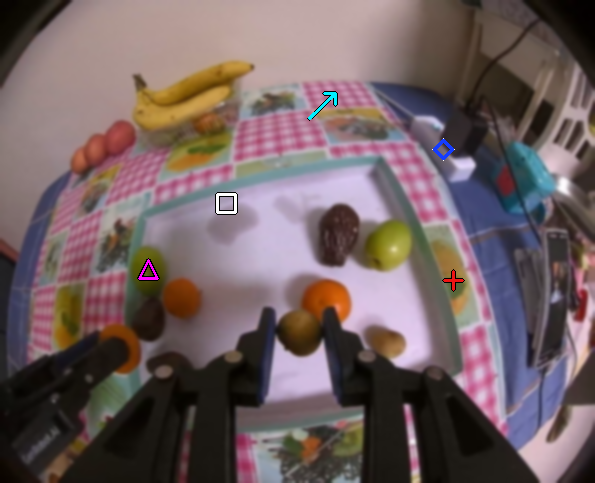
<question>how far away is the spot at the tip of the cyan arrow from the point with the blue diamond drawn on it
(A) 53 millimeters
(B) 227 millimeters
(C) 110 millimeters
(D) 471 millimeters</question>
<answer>B</answer>
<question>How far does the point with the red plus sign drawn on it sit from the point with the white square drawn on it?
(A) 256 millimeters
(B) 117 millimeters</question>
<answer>A</answer>
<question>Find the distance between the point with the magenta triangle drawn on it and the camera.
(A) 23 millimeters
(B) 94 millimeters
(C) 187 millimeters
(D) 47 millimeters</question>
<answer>C</answer>
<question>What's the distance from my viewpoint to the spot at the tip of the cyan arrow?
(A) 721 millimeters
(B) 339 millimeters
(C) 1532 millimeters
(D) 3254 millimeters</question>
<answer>B</answer>
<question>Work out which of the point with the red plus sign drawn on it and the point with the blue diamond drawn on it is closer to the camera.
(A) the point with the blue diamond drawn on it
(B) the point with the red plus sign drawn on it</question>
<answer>B</answer>
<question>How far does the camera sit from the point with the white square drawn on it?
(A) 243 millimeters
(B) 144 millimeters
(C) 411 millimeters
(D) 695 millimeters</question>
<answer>A</answer>
